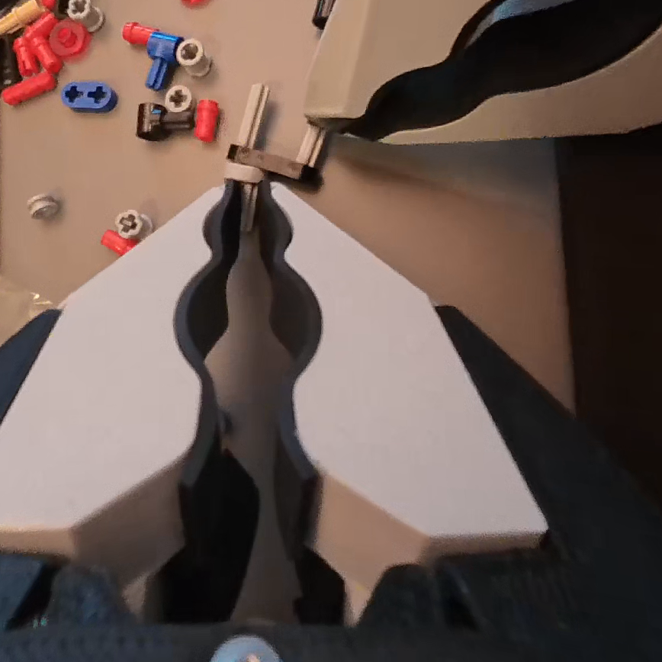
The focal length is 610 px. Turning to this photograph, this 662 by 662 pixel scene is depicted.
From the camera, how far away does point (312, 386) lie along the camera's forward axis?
83mm

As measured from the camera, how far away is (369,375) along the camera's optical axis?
0.280ft

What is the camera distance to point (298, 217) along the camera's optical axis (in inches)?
4.51

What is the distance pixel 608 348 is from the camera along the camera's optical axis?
0.129 meters

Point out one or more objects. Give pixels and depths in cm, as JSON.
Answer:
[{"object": "tiny assembly", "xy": [268, 157], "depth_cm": 14.7}]

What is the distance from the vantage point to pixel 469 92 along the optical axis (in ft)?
0.372

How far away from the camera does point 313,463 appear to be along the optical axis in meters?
0.073

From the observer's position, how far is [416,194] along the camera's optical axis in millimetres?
147

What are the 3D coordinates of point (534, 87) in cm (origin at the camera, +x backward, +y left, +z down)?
(-10.3, -3.3, -4.2)

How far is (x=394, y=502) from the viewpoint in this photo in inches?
2.79
